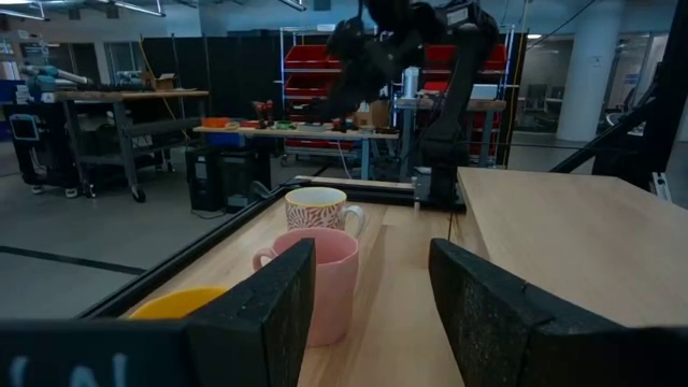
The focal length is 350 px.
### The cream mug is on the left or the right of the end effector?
left

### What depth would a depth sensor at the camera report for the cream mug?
17.7 inches

